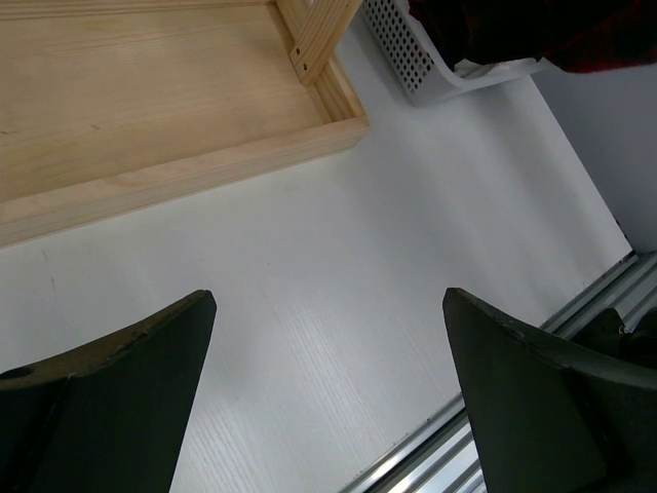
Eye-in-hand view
Can you tell how far the perforated white basket @ x=411, y=51 is from the camera?
1) 14.9 cm 2) 52.7 cm 3) 99.1 cm 4) 28.0 cm
2)
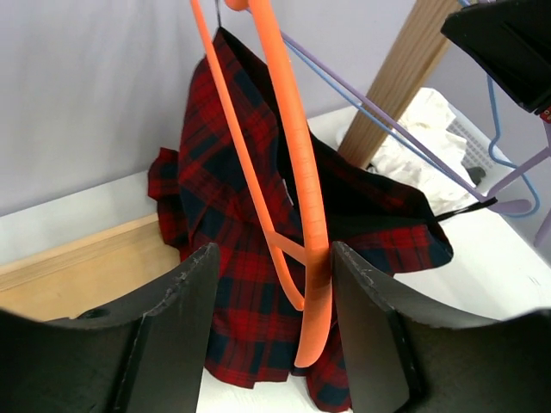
Can you tell how far the spot at x=332, y=31 is from the camera?
1) 118.2 cm 2) 64.4 cm
2)
